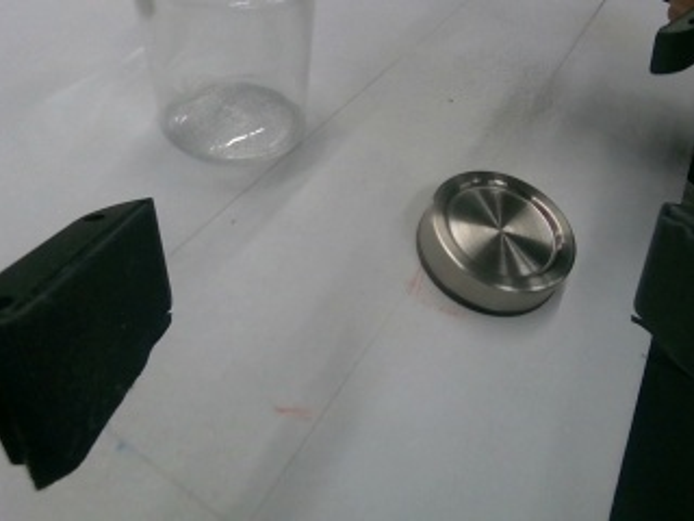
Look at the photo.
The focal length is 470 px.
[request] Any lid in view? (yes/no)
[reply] Yes.
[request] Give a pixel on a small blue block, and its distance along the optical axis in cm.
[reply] Not in the image.
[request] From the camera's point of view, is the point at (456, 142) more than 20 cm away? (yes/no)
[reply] Yes.
